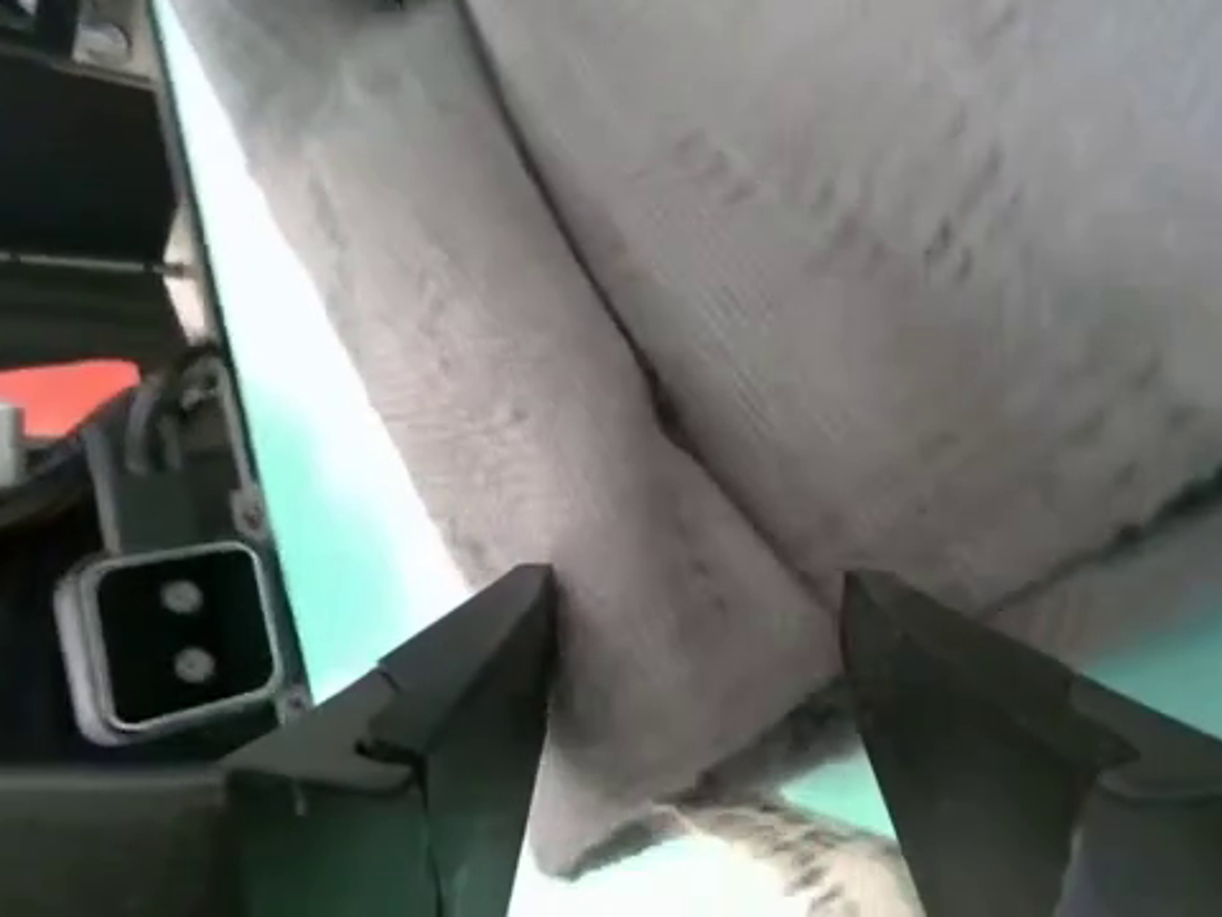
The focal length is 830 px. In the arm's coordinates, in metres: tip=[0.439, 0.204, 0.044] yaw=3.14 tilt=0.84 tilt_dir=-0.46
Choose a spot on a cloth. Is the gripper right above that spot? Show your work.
Cloth: pixel (981, 243)
Going straight down, the gripper lands at: (694, 602)
Offset right in the picture: about 0.029 m
Offset up in the picture: about 0.046 m
Picture right, in the arm's axes = (cos(yaw), sin(yaw)) = (cos(3.14), sin(3.14)) = (-1.000, 0.002)
Picture up, in the arm's axes = (-sin(yaw), cos(yaw)) = (-0.002, -1.000)
Move = offset right * picture right + offset up * picture up = 0.029 * (-1.000, 0.002) + 0.046 * (-0.002, -1.000) = (-0.029, -0.046) m
New position = tip + move = (0.439, 0.204) + (-0.029, -0.046) = (0.410, 0.158) m
Length of the move = sqrt((-0.029)^2 + (-0.046)^2) = 0.054 m
Lined up (within 0.02 m)? 0.054 >= 0.02, so no
